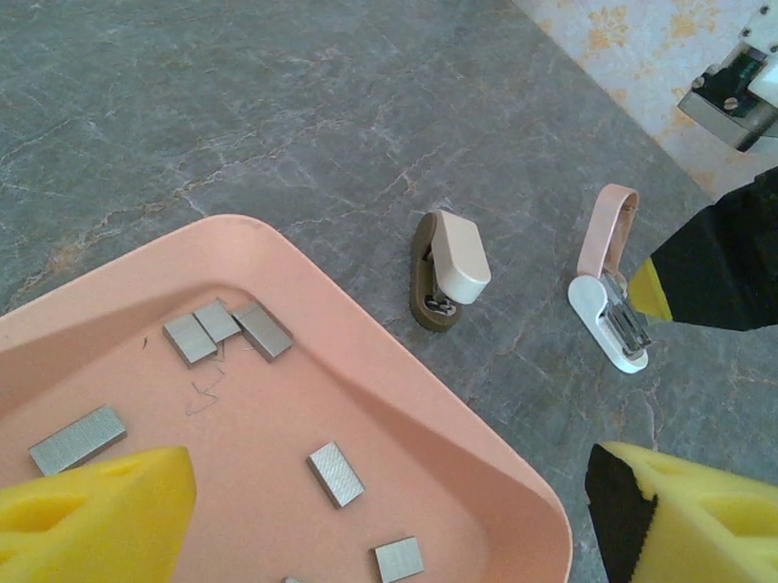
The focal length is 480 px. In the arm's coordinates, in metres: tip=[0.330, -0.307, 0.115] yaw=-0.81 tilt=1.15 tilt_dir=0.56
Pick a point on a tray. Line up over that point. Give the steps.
Tray: at (401, 401)
Spot straight below the gripper: (274, 551)
Error right in the image: about 0.039 m
Error up in the image: about 0.054 m
Image right, in the arm's axes = (cos(yaw), sin(yaw)) = (cos(-0.81), sin(-0.81)) = (0.689, -0.724)
Image up, in the arm's axes = (-sin(yaw), cos(yaw)) = (0.724, 0.689)
Move = error right * image right + error up * image up = 0.039 * (0.689, -0.724) + 0.054 * (0.724, 0.689) = (0.066, 0.009) m
New position = tip + move = (0.330, -0.307) + (0.066, 0.009) = (0.396, -0.298) m
Distance to move = sqrt(0.066^2 + 0.009^2) = 0.067 m
Lined up before moving (within 0.02 m)? 0.067 >= 0.02, so no
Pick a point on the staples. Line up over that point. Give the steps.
Staples: at (231, 326)
Spot straight below the gripper: (274, 551)
Error right in the image: about -0.031 m
Error up in the image: about 0.082 m
Image right, in the arm's axes = (cos(yaw), sin(yaw)) = (cos(-0.81), sin(-0.81)) = (0.689, -0.724)
Image up, in the arm's axes = (-sin(yaw), cos(yaw)) = (0.724, 0.689)
Move = error right * image right + error up * image up = -0.031 * (0.689, -0.724) + 0.082 * (0.724, 0.689) = (0.038, 0.079) m
New position = tip + move = (0.330, -0.307) + (0.038, 0.079) = (0.368, -0.228) m
Distance to move = sqrt(0.038^2 + 0.079^2) = 0.088 m
Lined up before moving (within 0.02 m)? 0.088 >= 0.02, so no
